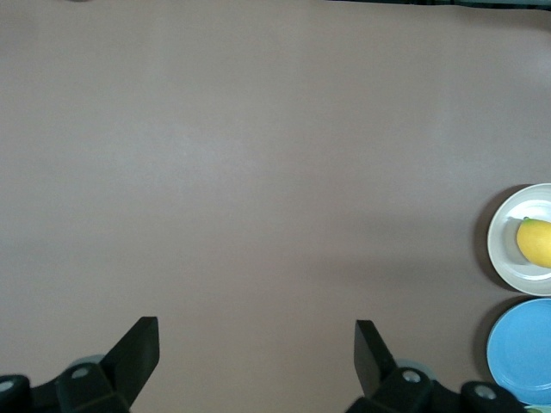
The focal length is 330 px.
* **the lemon at (535, 243) observed depth:** 21.3 inches
* **the surface at (405, 310)–the lemon at (535, 243) distance:** 9.4 inches
* **the surface at (405, 310) depth from viewpoint:** 24.2 inches
